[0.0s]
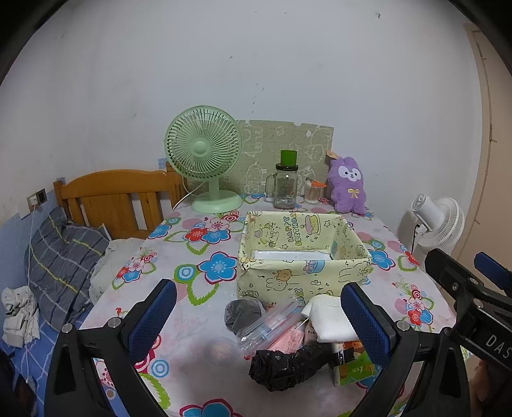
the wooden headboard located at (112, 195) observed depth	29 in
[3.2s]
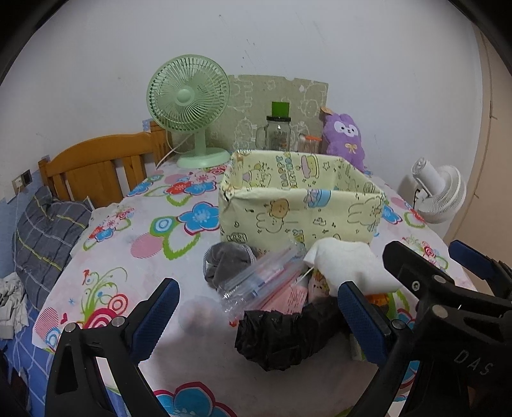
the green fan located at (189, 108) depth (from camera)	15 in
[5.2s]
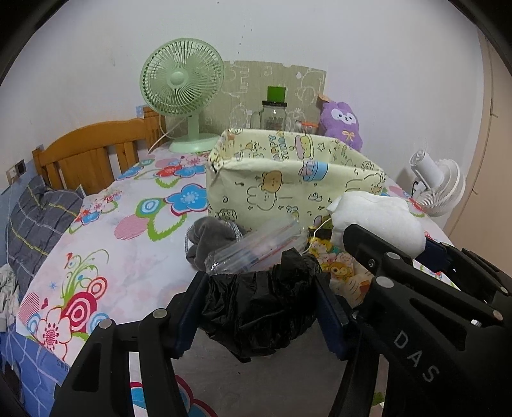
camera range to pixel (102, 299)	6 in
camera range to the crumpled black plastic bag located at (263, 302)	3 in
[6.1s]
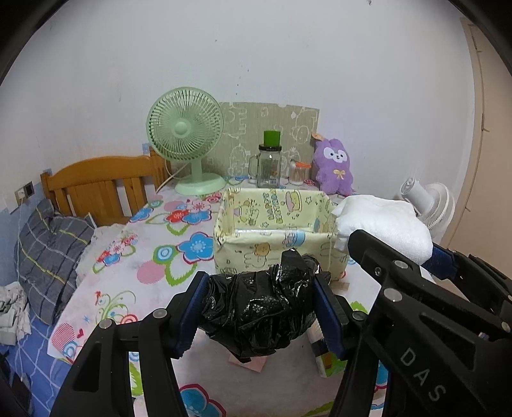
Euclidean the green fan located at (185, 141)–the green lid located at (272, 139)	10 in
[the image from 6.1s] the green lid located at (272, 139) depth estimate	22 in
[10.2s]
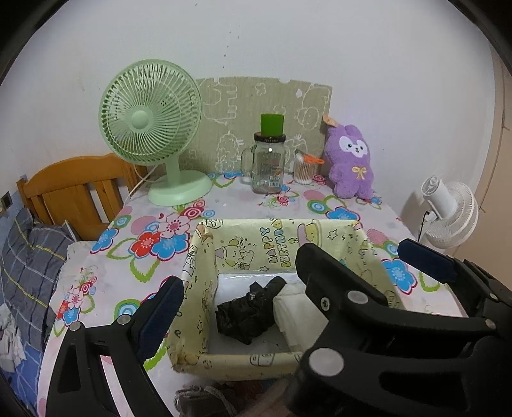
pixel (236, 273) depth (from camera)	10 in
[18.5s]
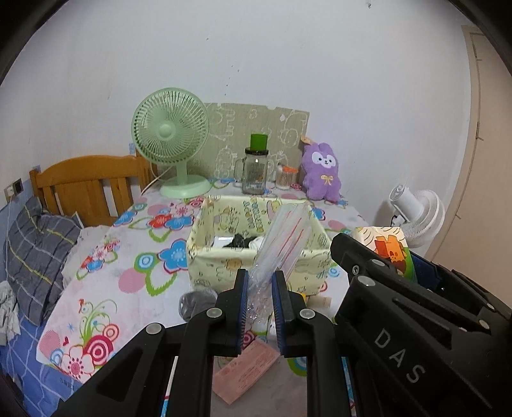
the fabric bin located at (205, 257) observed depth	9 in
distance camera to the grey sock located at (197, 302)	9 in
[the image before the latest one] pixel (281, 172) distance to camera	17 in
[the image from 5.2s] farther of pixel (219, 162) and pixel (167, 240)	pixel (167, 240)
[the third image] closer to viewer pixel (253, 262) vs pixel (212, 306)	pixel (212, 306)
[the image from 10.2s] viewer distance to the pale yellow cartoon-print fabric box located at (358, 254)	8 in
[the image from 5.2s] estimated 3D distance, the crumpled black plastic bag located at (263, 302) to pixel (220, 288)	1 in
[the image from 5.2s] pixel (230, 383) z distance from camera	4 in
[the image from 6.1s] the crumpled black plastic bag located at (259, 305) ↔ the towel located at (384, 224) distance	4 in
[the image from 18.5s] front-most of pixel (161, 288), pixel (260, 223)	pixel (161, 288)
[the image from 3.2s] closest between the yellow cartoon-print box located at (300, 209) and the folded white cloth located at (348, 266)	the folded white cloth
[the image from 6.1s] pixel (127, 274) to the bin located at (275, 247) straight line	10 in
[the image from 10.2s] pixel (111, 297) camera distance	9 in
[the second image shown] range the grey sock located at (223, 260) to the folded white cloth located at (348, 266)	4 in
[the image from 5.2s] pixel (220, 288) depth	4 in
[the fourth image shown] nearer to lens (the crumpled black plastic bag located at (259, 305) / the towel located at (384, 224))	the crumpled black plastic bag
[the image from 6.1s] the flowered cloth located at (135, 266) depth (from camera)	12 in
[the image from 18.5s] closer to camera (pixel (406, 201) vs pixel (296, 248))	pixel (296, 248)
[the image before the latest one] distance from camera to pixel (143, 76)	9 in
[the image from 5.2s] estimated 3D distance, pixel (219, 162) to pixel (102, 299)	7 in
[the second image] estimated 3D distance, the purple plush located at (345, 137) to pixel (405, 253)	22 in
